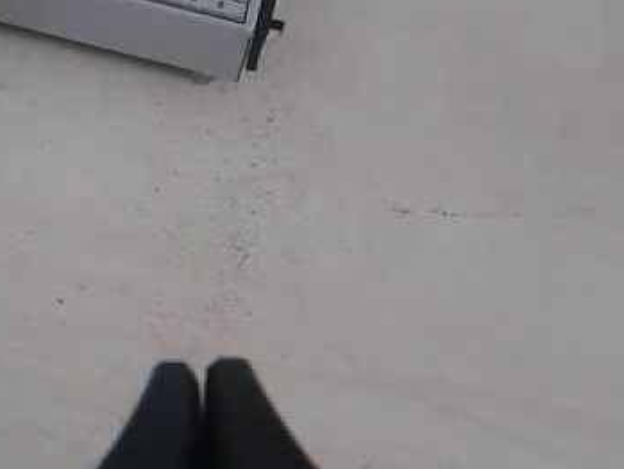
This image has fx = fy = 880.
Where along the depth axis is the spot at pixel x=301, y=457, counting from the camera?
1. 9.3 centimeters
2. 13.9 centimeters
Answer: 1
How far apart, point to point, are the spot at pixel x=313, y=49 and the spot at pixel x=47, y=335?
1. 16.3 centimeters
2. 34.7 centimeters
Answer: 1
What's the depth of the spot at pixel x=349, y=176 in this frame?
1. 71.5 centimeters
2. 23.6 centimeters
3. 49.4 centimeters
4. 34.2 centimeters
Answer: 4
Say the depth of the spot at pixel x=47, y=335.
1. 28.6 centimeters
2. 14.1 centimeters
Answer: 1
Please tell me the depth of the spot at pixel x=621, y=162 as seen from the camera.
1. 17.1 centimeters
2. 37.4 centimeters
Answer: 2
